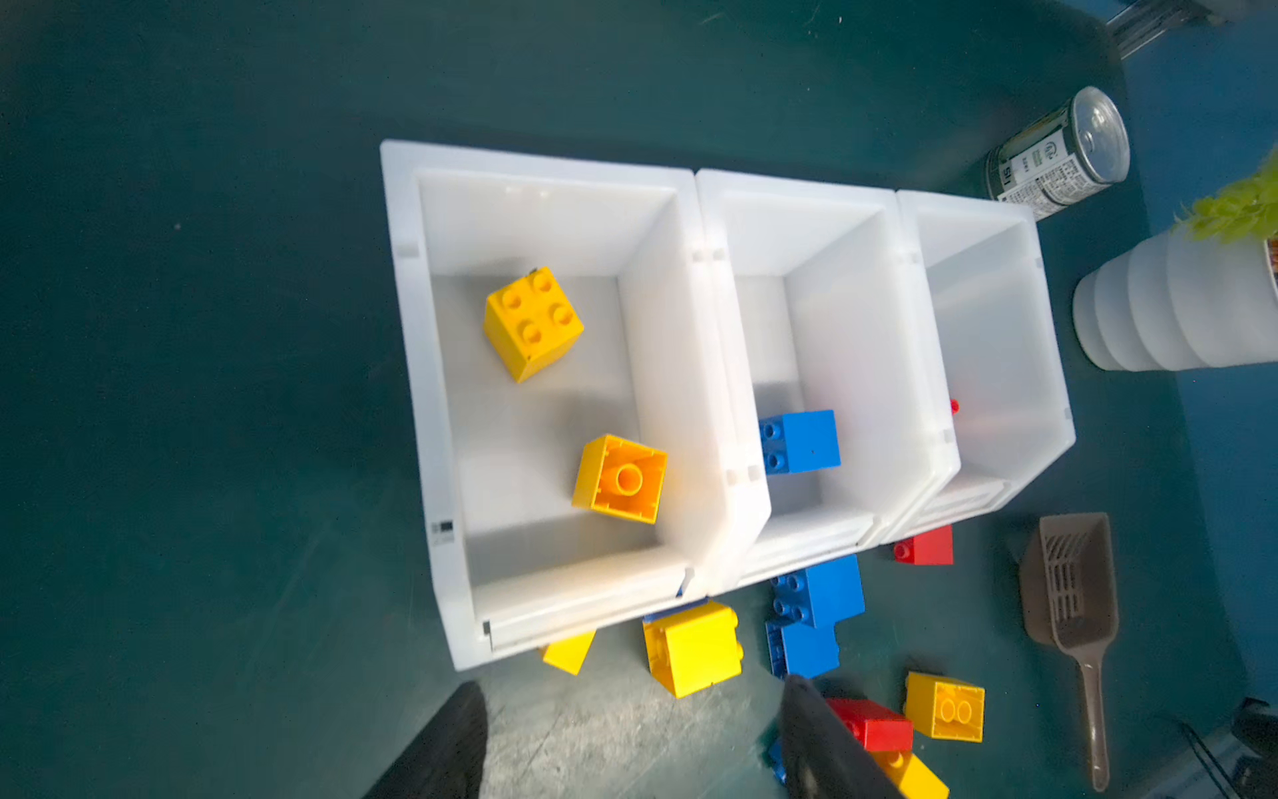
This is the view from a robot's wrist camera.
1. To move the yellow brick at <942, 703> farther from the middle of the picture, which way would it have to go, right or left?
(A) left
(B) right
B
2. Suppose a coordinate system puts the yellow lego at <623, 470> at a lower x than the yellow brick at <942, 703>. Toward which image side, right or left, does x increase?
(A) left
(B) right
B
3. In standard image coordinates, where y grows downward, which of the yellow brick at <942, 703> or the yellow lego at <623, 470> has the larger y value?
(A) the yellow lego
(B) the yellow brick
B
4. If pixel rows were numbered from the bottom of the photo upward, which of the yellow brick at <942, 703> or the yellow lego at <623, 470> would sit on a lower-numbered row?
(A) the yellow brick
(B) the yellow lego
A
